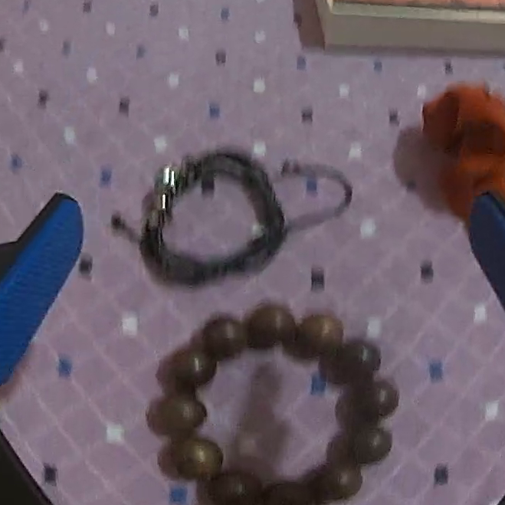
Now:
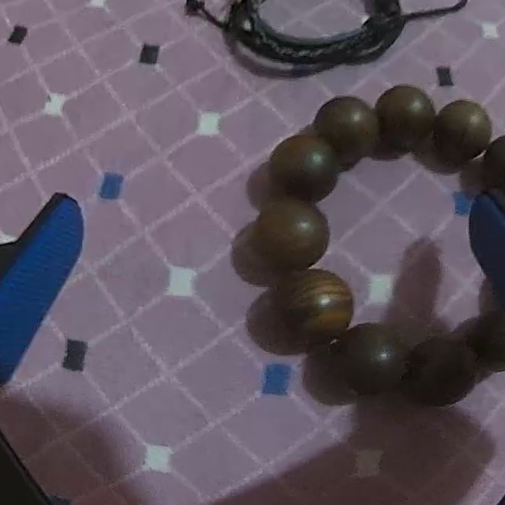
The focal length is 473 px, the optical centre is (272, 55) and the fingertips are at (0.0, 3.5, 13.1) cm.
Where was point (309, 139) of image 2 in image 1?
[195, 351]
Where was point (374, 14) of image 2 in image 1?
[262, 226]
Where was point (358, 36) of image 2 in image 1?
[243, 253]
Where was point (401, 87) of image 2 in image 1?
[267, 307]
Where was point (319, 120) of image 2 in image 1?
[203, 333]
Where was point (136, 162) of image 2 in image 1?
[81, 351]
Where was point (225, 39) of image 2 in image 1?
[142, 254]
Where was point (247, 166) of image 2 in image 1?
[156, 357]
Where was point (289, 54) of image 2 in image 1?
[189, 270]
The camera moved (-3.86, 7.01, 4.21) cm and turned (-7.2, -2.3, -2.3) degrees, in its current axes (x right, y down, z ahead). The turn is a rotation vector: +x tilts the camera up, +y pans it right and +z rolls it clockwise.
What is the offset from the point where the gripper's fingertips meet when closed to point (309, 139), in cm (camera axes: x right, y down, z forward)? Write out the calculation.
Same point in image 1: (195, 351)
Lens distortion: too large to triangulate
Depth by eye ≈ 12.6 cm
Right of the camera = (x − centre x) × depth / focal length = (309 − 272) × 12.6 / 473 = 1.0 cm
Down from the camera = (y − centre y) × depth / focal length = (139 − 55) × 12.6 / 473 = 2.2 cm
Offset = (right, down, depth) − fingertips = (1.0, 2.2, 12.6) − (0.0, 3.5, 13.1) = (1.0, -1.3, -0.5) cm
Between the fingers? maybe
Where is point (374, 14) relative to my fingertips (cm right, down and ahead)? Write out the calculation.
Same point in image 1: (262, 226)
Lens distortion: small
With the camera's turn undone = (262, 226) rotated by (7.2, 2.3, 2.3) degrees = (276, 161)
Parallax in y = 161 − 14 = 147 px
Pixels from centre = 161 − 55 = 106 px
Depth = (focal length × move down − pixels from centre × move ahead) / parallax = (473 × 7.01 − 106 × 4.21) / 147 = (3315.73 − 446.26) / 147 = 2869.47 / 147 = 19.5 cm
Right of the camera = (x − centre x) × depth / focal length = (374 − 272) × 19.5 / 473 = 4.2 cm
Down from the camera = (y − centre y) × depth / focal length = (14 − 55) × 19.5 / 473 = -1.7 cm
Offset = (right, down, depth) − fingertips = (4.2, -1.7, 19.5) − (0.0, 3.5, 13.1) = (4.2, -5.2, 6.4) cm
Between the fingers? no
